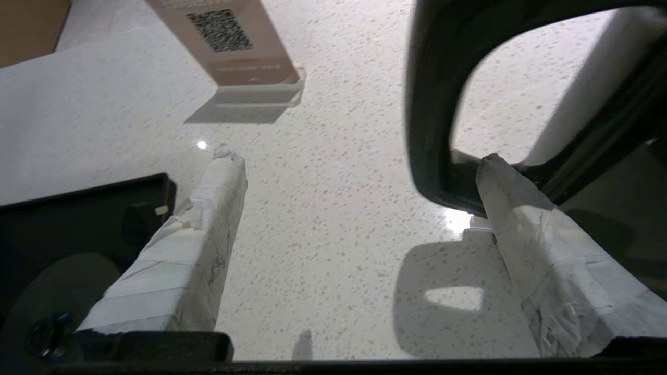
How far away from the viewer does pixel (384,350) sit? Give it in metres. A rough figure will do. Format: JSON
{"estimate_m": 0.23}
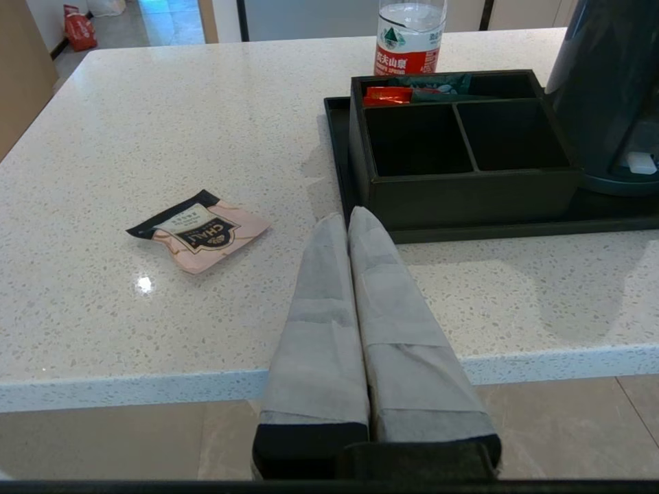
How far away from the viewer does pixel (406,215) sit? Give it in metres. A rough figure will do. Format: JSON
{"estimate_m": 0.36}
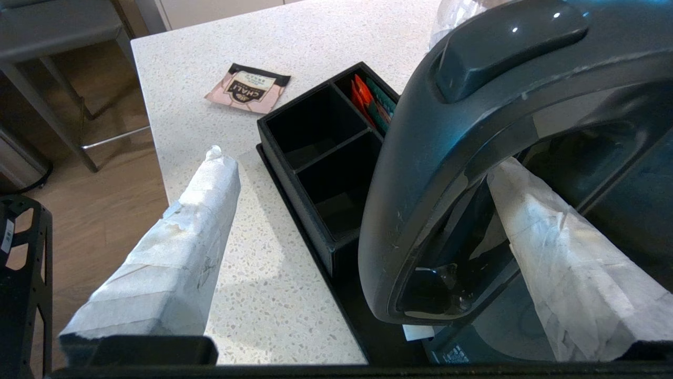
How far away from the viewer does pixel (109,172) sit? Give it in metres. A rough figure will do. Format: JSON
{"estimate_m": 1.46}
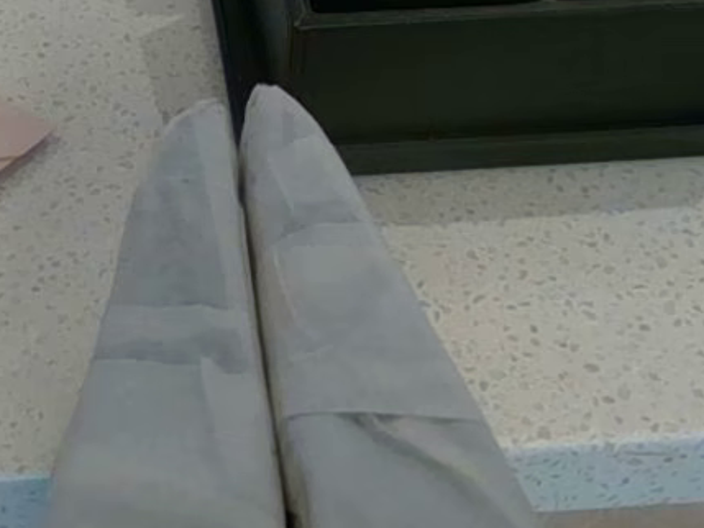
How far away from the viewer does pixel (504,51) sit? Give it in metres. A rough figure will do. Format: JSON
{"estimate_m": 0.36}
